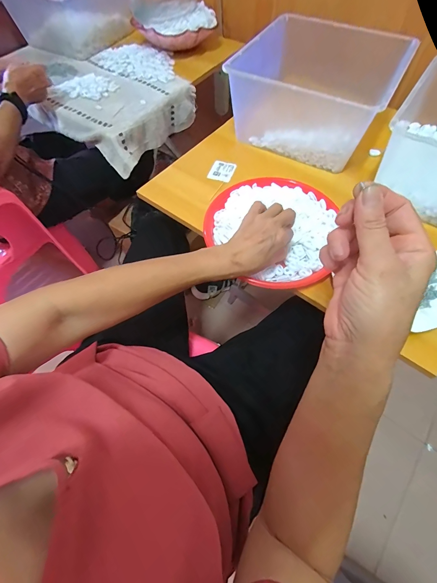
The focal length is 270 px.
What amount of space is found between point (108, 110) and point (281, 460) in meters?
0.809

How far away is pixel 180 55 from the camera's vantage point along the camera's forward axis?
2.621ft

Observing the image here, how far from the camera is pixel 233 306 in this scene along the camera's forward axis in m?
0.963

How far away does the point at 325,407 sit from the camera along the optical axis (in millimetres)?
215

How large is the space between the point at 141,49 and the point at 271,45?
41.7cm

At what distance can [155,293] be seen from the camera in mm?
338

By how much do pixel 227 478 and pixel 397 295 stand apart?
286mm

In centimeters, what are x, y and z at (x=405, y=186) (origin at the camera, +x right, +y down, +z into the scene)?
(34.1, -19.1, 50.2)

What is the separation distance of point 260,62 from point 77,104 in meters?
0.469

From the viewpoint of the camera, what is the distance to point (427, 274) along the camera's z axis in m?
0.185

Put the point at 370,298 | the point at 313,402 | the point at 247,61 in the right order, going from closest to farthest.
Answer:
the point at 370,298 < the point at 313,402 < the point at 247,61

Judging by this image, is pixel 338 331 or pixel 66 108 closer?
pixel 338 331

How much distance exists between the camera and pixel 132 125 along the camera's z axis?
0.661 m

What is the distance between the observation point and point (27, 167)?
0.652 metres

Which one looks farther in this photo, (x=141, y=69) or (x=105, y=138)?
(x=141, y=69)

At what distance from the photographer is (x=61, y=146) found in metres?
0.830

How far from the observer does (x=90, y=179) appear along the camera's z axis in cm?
73.2

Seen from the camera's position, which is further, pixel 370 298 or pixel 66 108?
pixel 66 108

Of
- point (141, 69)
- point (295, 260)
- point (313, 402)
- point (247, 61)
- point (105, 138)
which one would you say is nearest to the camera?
point (313, 402)

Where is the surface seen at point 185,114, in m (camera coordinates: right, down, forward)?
(-0.091, -0.492, 0.765)

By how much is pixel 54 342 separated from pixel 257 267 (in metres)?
0.265

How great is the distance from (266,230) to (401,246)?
20.2 centimetres

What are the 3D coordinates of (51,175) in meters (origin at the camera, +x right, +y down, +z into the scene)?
(-0.423, -0.293, 0.696)
